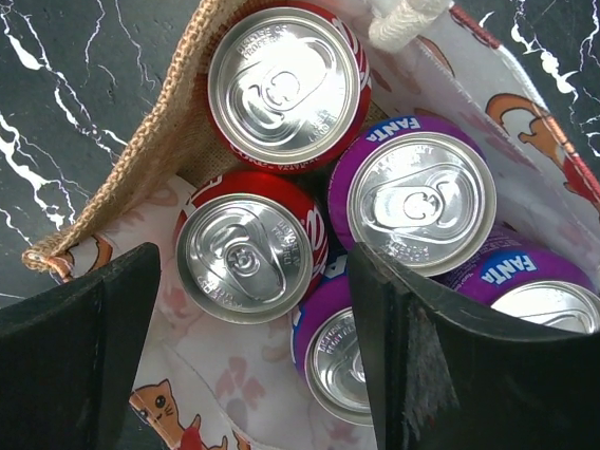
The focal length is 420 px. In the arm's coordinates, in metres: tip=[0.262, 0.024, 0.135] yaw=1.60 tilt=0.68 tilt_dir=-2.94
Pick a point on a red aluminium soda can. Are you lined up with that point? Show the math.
Red aluminium soda can: pixel (252, 237)
Spot straight below the gripper: (256, 246)
Error right in the image ≈ -0.001 m
Error up in the image ≈ 0.003 m
Image right, in the arm's axes = (cos(yaw), sin(yaw)) = (cos(1.60), sin(1.60)) = (-0.029, 1.000)
Image up, in the arm's axes = (-sin(yaw), cos(yaw)) = (-1.000, -0.029)
Move = error right × image right + error up × image up = -0.001 × (-0.029, 1.000) + 0.003 × (-1.000, -0.029) = (-0.003, -0.001) m
Target = tip + move = (0.262, 0.024) + (-0.003, -0.001) = (0.259, 0.023) m
Length of the move = √((-0.003)² + (-0.001)²) = 0.003 m
Lined up (within 0.02 m)? 0.003 < 0.02, so yes
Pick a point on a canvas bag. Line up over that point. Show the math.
Canvas bag: pixel (216, 376)
Spot straight below the gripper: (256, 246)
Error right in the image ≈ -0.021 m
Error up in the image ≈ -0.067 m
Image right, in the arm's axes = (cos(yaw), sin(yaw)) = (cos(1.60), sin(1.60)) = (-0.029, 1.000)
Image up, in the arm's axes = (-sin(yaw), cos(yaw)) = (-1.000, -0.029)
Move = error right × image right + error up × image up = -0.021 × (-0.029, 1.000) + (-0.067) × (-1.000, -0.029) = (0.068, -0.019) m
Target = tip + move = (0.262, 0.024) + (0.068, -0.019) = (0.330, 0.005) m
Length of the move = √(0.068² + (-0.019)²) = 0.071 m
Lined up already (within 0.02 m)? 0.071 ≥ 0.02, so no
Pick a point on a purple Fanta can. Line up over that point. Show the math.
Purple Fanta can: pixel (325, 350)
Spot straight below the gripper: (256, 246)
Error right in the image ≈ 0.028 m
Error up in the image ≈ -0.043 m
Image right, in the arm's axes = (cos(yaw), sin(yaw)) = (cos(1.60), sin(1.60)) = (-0.029, 1.000)
Image up, in the arm's axes = (-sin(yaw), cos(yaw)) = (-1.000, -0.029)
Move = error right × image right + error up × image up = 0.028 × (-0.029, 1.000) + (-0.043) × (-1.000, -0.029) = (0.042, 0.029) m
Target = tip + move = (0.262, 0.024) + (0.042, 0.029) = (0.304, 0.053) m
Length of the move = √(0.042² + 0.029²) = 0.051 m
Lined up already (within 0.02 m)? 0.051 ≥ 0.02, so no
